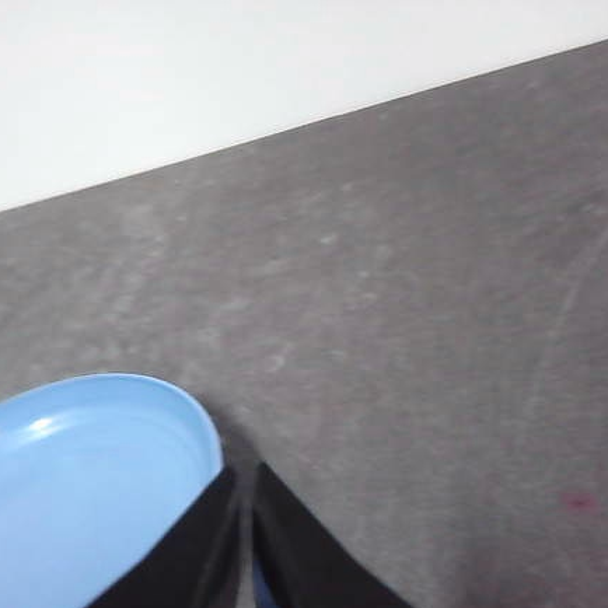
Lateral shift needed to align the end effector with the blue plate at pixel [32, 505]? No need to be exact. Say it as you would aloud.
Left: ten centimetres

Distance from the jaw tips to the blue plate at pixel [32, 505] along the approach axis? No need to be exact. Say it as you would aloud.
Sixteen centimetres

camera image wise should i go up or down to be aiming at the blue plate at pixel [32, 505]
Down

